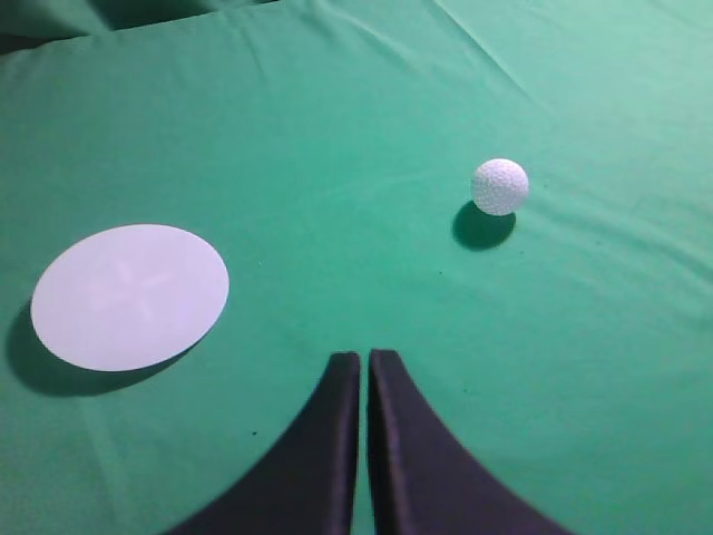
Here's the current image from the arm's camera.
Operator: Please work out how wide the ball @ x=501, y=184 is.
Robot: Approx. 0.037m
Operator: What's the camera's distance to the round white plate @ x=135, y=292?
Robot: Approx. 0.357m
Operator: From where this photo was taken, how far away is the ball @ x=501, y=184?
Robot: Approx. 0.375m
